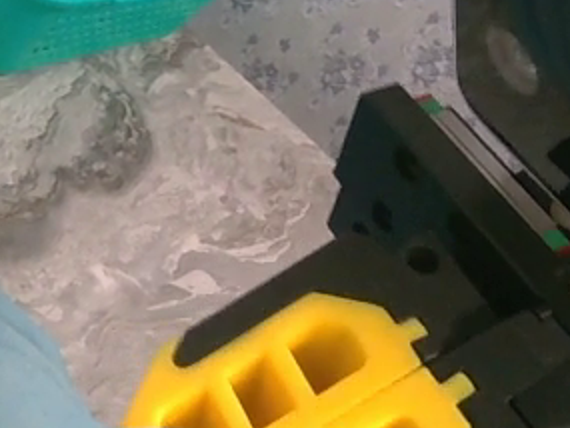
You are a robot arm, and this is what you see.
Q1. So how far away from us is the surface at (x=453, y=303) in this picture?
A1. 5 in.

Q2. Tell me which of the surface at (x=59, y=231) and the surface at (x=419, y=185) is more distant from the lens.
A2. The surface at (x=59, y=231).

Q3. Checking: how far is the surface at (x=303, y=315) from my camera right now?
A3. 5 in.

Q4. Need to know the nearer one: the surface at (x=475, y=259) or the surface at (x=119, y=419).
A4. The surface at (x=475, y=259).

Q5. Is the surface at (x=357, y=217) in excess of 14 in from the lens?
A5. No.

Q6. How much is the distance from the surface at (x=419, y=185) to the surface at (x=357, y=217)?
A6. 1 in.

